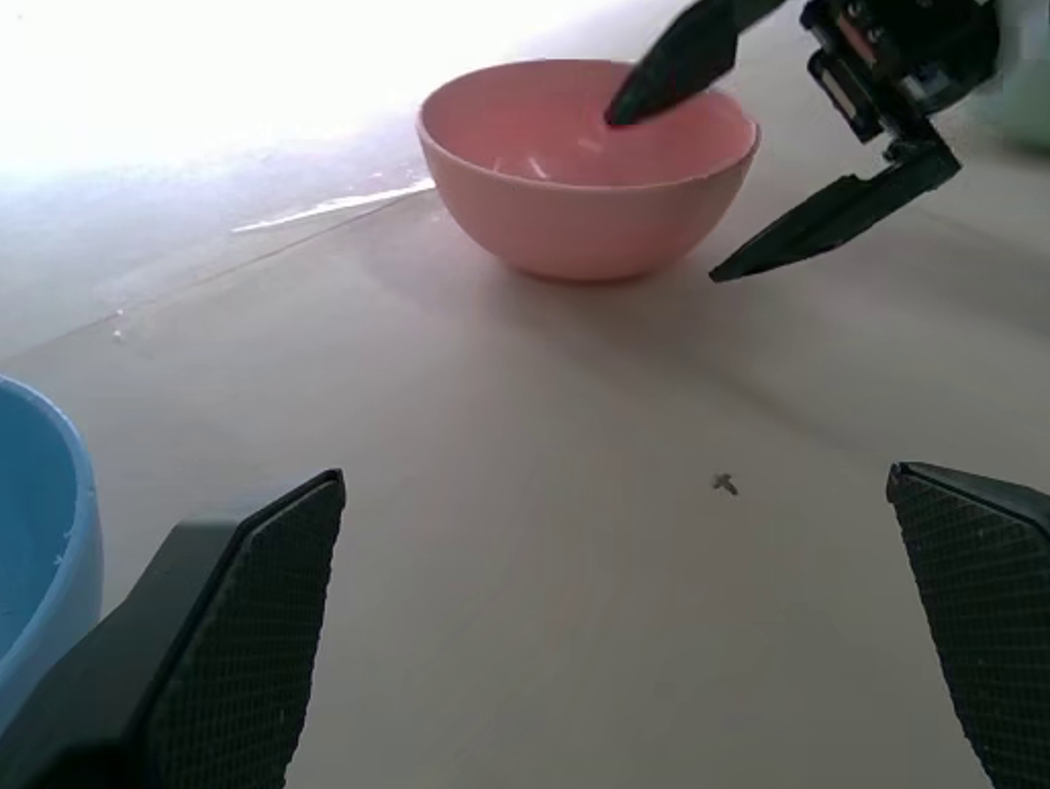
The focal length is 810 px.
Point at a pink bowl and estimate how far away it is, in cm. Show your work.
Pixel: (515, 184)
Edges: (427, 160), (742, 181)
Size in the image = √((742 - 427)² + (181 - 160)²) = 316 px
Actual size ≈ 11.2 cm
Distance from the camera = focal length · actual size / size in the image = 810 · 11.2 / 316 = 28.7 cm
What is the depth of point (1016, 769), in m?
0.076
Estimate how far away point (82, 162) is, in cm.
39.8
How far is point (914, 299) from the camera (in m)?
0.305
